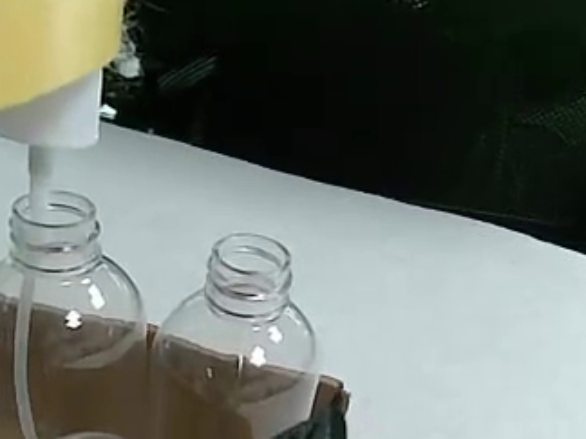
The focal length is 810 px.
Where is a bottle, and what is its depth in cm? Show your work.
Pixel: (236, 351)
Edge pixels: (152, 364), (315, 364)
Size in the image = 315 - 152 = 163 px
Physical size ~ 3.9 cm
Distance = focal length * physical size / size in the image = 810 * 3.9 / 163 = 19.4 cm
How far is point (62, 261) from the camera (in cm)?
19.0
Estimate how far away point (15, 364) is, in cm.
19.3
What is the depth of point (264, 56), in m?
0.586
